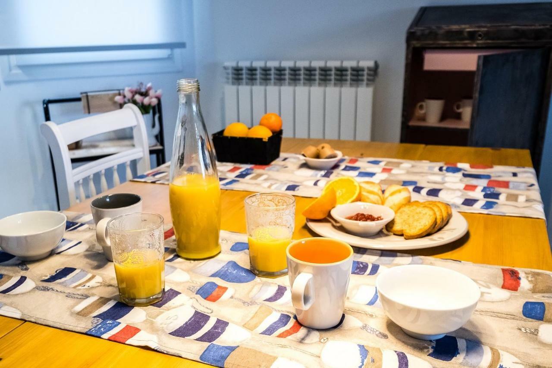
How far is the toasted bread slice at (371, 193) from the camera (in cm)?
108.1
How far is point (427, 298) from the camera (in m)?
0.67
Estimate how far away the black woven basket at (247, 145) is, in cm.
153.3
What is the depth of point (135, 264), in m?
0.72
